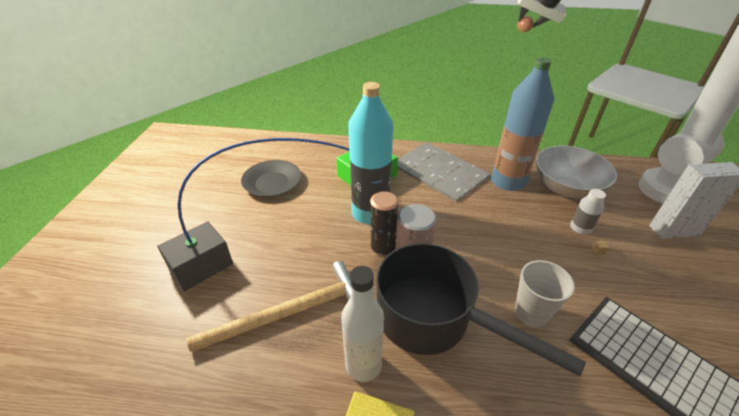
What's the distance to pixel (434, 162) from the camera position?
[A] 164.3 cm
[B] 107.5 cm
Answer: [B]
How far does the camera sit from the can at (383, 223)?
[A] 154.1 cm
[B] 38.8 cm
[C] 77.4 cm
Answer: [C]
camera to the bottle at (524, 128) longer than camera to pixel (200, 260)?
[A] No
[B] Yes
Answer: [B]
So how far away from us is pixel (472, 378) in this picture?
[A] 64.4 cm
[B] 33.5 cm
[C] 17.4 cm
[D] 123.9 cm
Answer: [A]
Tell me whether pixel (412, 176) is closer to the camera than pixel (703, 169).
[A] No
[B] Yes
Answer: [A]
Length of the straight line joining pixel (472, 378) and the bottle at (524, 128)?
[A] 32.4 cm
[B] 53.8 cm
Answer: [B]
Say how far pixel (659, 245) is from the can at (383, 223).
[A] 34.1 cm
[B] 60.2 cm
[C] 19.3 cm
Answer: [B]
